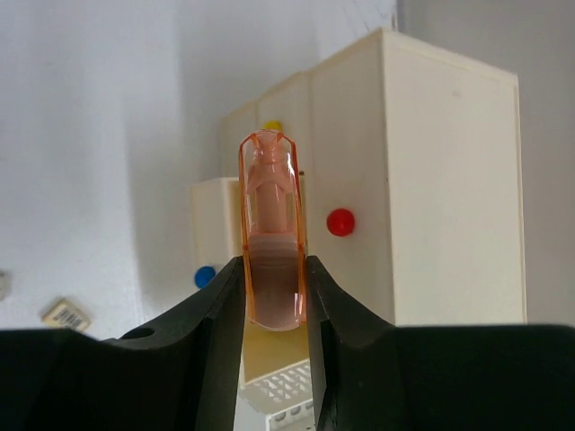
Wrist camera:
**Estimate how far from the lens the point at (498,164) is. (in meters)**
0.278

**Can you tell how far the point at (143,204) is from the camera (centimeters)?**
35.6

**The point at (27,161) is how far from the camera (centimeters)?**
30.2

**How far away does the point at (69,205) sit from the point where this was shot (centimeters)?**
32.0

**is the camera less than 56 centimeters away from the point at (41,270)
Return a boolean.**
True

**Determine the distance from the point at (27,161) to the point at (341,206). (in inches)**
10.7

